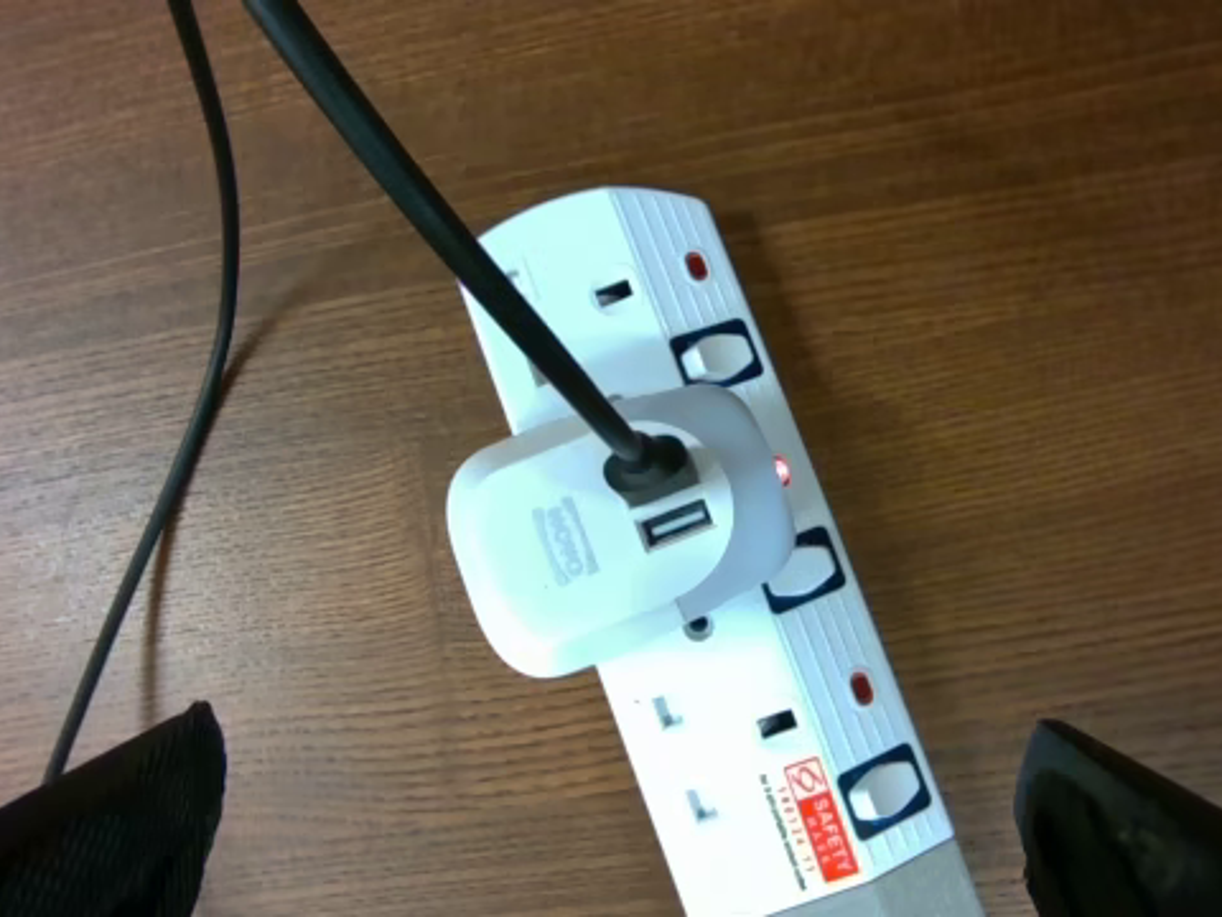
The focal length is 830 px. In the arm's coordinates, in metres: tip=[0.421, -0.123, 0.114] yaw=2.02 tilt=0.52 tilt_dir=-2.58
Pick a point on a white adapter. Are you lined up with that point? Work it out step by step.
White adapter: at (591, 571)
Where the gripper would land: (648, 646)
Error right in the picture ≈ -0.010 m
Error up in the picture ≈ 0.018 m
Picture right, in the arm's axes = (cos(yaw), sin(yaw)) = (cos(2.02), sin(2.02)) = (-0.434, 0.901)
Picture up, in the arm's axes = (-sin(yaw), cos(yaw)) = (-0.901, -0.434)
Move = error right · picture right + error up · picture up = -0.010 · (-0.434, 0.901) + 0.018 · (-0.901, -0.434) = (-0.012, -0.017) m
Target = tip + move = (0.421, -0.123) + (-0.012, -0.017) = (0.409, -0.140) m
Distance to move = √((-0.012)² + (-0.017)²) = 0.021 m
Lined up (within 0.02 m)? 0.021 ≥ 0.02, so no
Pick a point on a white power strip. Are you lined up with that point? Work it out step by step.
White power strip: at (772, 747)
Where the gripper would land: (648, 646)
Error right in the picture ≈ 0.029 m
Error up in the picture ≈ -0.023 m
Picture right, in the arm's axes = (cos(yaw), sin(yaw)) = (cos(2.02), sin(2.02)) = (-0.434, 0.901)
Picture up, in the arm's axes = (-sin(yaw), cos(yaw)) = (-0.901, -0.434)
Move = error right · picture right + error up · picture up = 0.029 · (-0.434, 0.901) + (-0.023) · (-0.901, -0.434) = (0.008, 0.036) m
Target = tip + move = (0.421, -0.123) + (0.008, 0.036) = (0.429, -0.087) m
Distance to move = √(0.008² + 0.036²) = 0.037 m
Lined up (within 0.02 m)? 0.037 ≥ 0.02, so no
